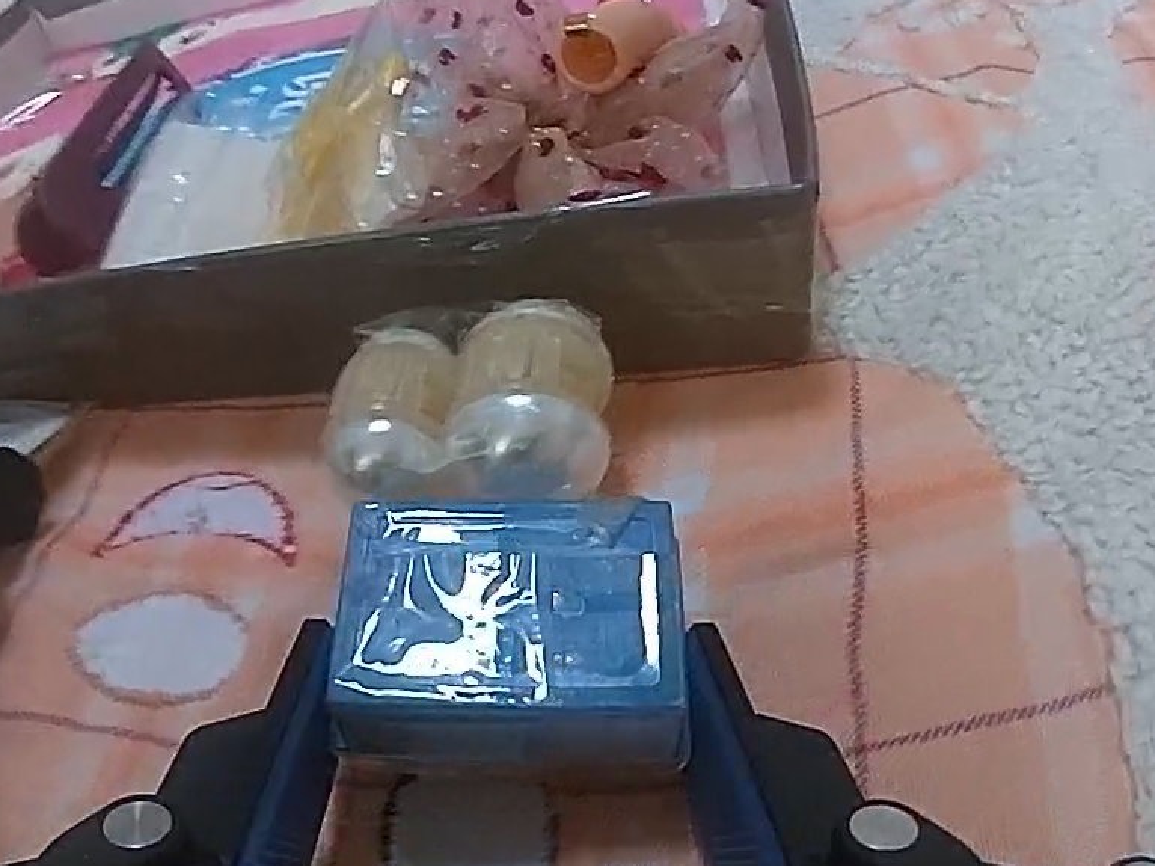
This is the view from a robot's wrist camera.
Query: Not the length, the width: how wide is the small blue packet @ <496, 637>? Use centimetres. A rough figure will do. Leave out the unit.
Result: 4
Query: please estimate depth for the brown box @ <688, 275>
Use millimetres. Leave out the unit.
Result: 152
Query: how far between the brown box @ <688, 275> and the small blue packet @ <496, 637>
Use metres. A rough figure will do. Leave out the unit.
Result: 0.08
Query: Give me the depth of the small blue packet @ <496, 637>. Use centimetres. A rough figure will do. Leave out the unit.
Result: 10
